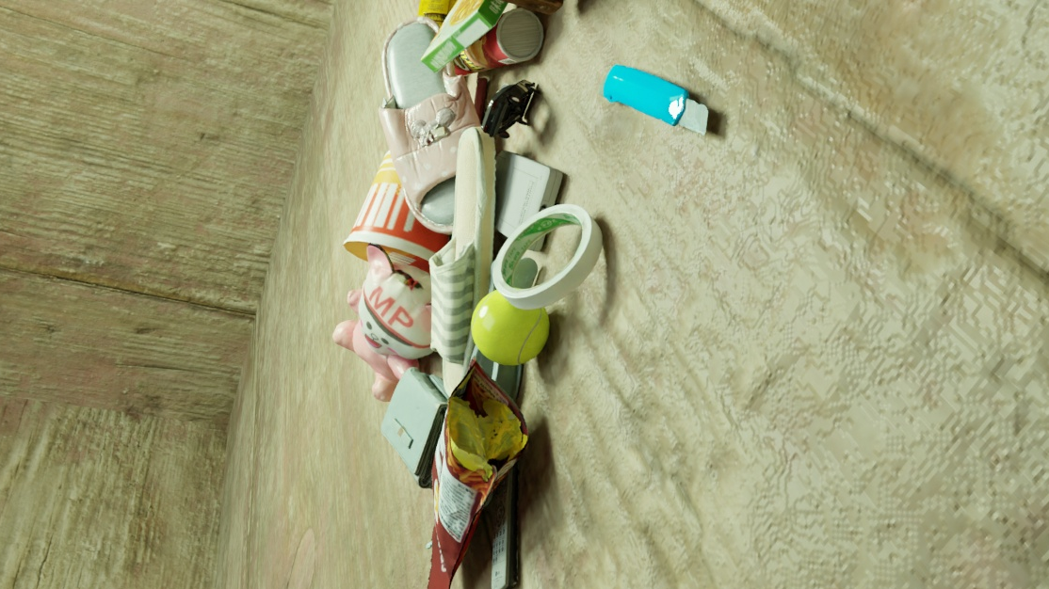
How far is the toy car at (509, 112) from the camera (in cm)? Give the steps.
Opposite edges: (507, 85), (507, 138)
True span ~ 5.1 cm
Span in the image = 138 - 85 = 53 px
Focal length ~ 860 px
Distance from the camera = focal length * true span / span in the image = 860 * 5.1 / 53 = 82.8 cm
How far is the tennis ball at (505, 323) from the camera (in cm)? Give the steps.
Opposite edges: (470, 328), (549, 328)
True span ~ 6.6 cm
Span in the image = 549 - 470 = 79 px
Distance from the camera = focal length * true span / span in the image = 860 * 6.6 / 79 = 71.8 cm
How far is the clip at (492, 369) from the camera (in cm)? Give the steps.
Opposite edges: (530, 258), (509, 397)
True span ~ 12.7 cm
Span in the image = sqrt((530 - 509)**2 + (397 - 258)**2) = 141 px
Distance from the camera = focal length * true span / span in the image = 860 * 12.7 / 141 = 77.5 cm
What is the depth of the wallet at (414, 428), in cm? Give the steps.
Opposite edges: (438, 378), (418, 485)
True span ~ 11.8 cm
Span in the image = sqrt((438 - 418)**2 + (485 - 378)**2) = 109 px
Distance from the camera = focal length * true span / span in the image = 860 * 11.8 / 109 = 93.1 cm
